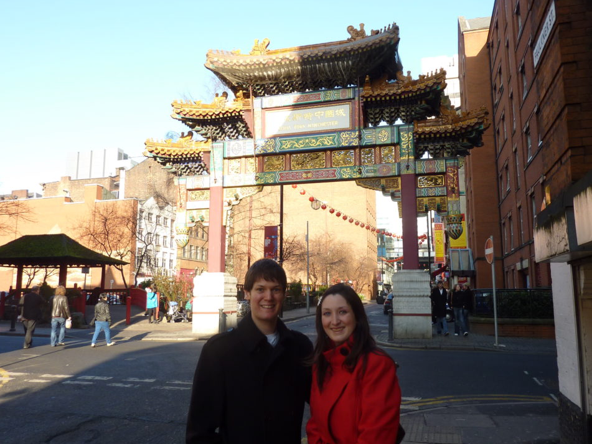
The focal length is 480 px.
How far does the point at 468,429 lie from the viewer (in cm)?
558

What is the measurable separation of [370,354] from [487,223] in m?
32.1

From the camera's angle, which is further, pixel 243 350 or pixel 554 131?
pixel 554 131

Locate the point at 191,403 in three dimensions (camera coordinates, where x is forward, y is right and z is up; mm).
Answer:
(2377, -521, -903)

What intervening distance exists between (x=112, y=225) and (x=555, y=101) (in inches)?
1601

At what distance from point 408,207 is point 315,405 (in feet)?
46.6

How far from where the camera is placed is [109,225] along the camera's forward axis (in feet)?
135

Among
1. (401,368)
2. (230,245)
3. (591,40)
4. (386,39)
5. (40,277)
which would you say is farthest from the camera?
(40,277)

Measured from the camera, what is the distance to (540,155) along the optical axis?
1937cm

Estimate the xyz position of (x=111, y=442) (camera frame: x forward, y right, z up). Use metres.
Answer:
(5.20, -2.01, -2.40)

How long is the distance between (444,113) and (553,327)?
26.2 ft

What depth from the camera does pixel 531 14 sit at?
5.78 metres

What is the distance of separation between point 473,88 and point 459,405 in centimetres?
3143

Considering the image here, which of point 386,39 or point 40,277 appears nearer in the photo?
point 386,39

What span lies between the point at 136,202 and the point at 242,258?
12.4 m

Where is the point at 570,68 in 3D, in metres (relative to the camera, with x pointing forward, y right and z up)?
(4.32, 2.51, 1.40)

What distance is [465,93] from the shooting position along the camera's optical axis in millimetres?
35579

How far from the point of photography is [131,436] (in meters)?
5.40

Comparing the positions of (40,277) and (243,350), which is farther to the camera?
(40,277)

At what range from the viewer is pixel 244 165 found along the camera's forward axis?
18.2 meters

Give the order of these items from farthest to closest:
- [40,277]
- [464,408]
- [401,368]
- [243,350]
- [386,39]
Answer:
[40,277] → [386,39] → [401,368] → [464,408] → [243,350]

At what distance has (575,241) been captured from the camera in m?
3.55

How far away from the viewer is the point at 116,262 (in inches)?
972
